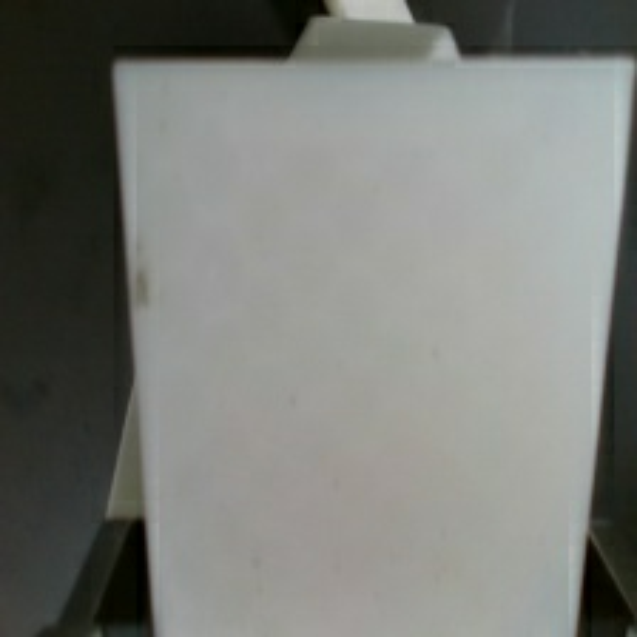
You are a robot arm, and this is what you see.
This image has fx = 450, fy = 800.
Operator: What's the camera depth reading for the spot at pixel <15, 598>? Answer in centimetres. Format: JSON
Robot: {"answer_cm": 23.3}
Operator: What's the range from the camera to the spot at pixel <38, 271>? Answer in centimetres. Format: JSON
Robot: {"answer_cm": 20.7}
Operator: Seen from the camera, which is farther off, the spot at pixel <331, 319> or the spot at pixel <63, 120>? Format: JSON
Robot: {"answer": "spot at pixel <63, 120>"}
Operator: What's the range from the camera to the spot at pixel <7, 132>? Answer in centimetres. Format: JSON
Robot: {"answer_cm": 19.4}
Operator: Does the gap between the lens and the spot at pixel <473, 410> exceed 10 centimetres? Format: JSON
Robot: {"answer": false}
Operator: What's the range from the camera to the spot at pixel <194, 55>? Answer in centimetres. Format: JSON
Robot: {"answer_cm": 20.4}
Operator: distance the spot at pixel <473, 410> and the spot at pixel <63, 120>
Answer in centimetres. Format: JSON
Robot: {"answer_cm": 19.7}
